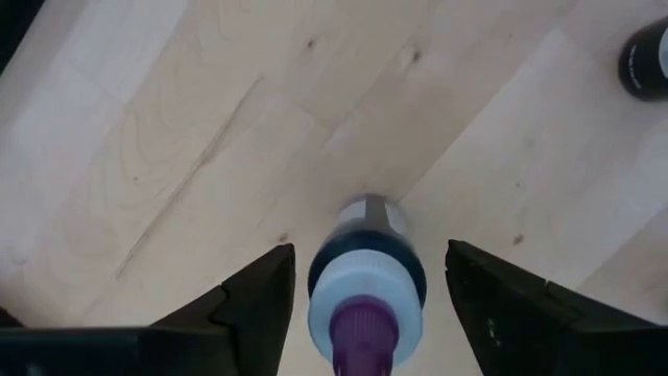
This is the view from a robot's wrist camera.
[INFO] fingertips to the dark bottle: 0.114 metres right / 0.060 metres up / 0.050 metres forward.
